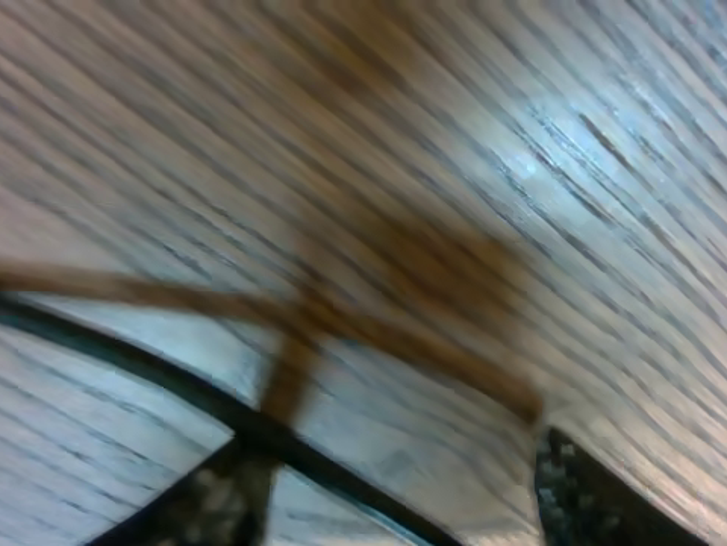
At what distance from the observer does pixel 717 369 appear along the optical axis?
8.7 cm

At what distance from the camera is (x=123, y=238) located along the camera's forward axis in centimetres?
8.3

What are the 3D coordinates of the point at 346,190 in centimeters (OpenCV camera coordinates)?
(-0.3, -1.3, 7.9)

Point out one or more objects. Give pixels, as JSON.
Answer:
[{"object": "black cable", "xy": [149, 369]}]

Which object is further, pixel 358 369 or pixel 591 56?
pixel 358 369

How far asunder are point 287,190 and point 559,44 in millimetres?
46

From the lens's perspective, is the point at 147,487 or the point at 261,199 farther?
the point at 147,487

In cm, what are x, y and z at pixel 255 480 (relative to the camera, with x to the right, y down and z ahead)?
(-1.9, 3.7, 8.9)

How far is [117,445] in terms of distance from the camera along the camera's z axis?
0.329 ft

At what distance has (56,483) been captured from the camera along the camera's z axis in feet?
0.343

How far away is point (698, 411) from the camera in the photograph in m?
0.091

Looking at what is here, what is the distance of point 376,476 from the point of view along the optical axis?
101 millimetres

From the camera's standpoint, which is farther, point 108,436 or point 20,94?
point 108,436

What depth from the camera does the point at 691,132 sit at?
0.235 feet

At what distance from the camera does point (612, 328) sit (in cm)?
8.5

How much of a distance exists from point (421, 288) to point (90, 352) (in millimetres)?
60

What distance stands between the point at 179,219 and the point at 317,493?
6.2 cm
